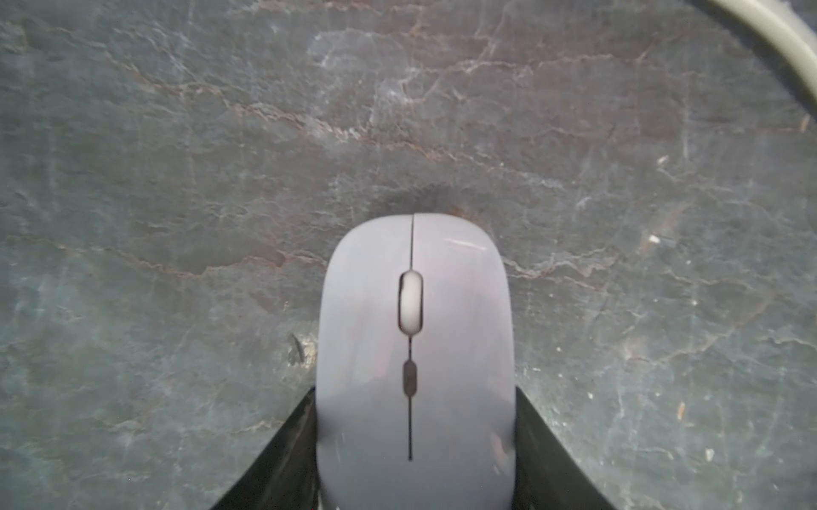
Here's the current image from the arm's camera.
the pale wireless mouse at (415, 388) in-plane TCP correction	Right 0.001 m, up 0.021 m.
